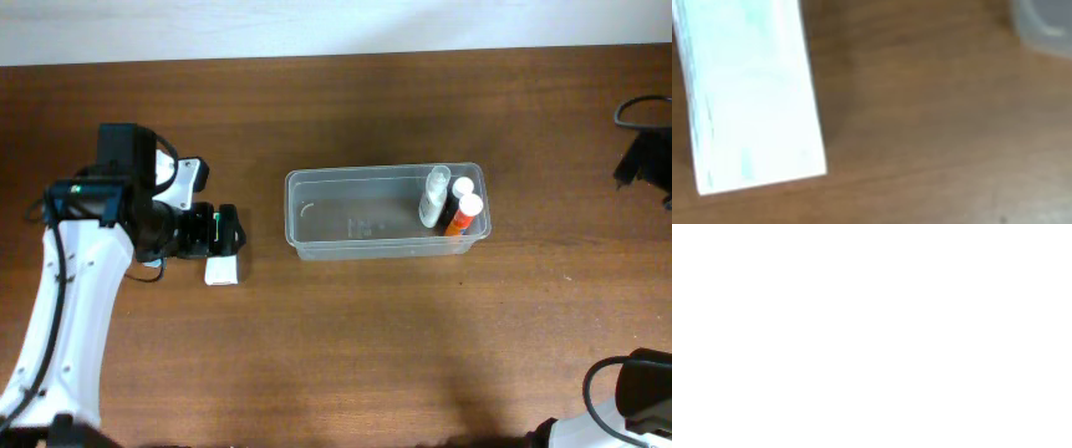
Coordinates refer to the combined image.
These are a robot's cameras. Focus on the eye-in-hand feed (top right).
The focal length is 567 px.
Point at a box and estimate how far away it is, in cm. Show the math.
Position in the image: (737, 30)
Endpoints: (674, 29), (799, 11)
Size in the image = √((799 − 674)² + (29 − 11)²) = 126 px
True size ≈ 4.5 cm
Depth = focal length × true size / size in the image = 567 × 4.5 / 126 = 20.2 cm
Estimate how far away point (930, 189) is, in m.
0.279
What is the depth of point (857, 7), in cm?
25.0
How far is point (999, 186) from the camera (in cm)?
29.0
